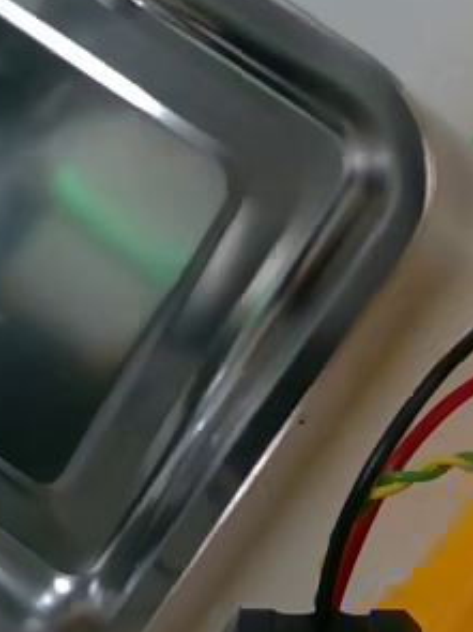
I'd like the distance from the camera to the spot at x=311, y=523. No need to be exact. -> ~0.30 meters
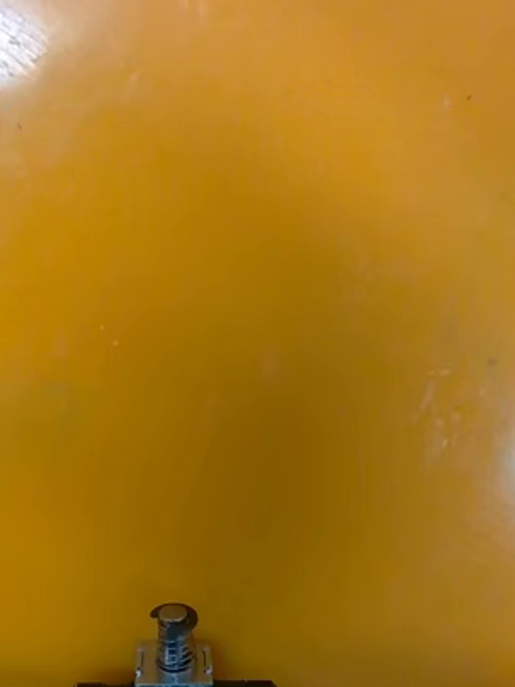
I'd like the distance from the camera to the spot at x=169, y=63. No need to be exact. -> ~0.08 meters
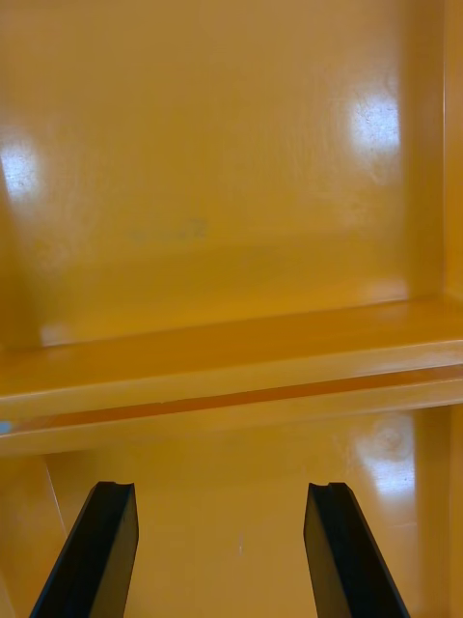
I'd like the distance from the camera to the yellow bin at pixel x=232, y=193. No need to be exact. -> ~0.24 meters
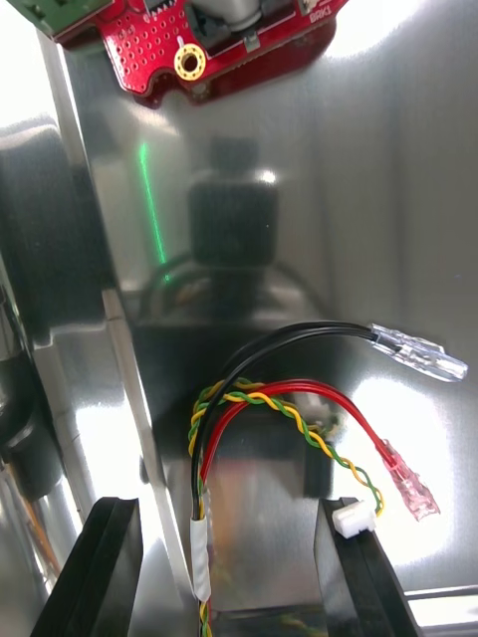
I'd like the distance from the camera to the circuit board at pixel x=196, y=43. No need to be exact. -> ~0.07 meters
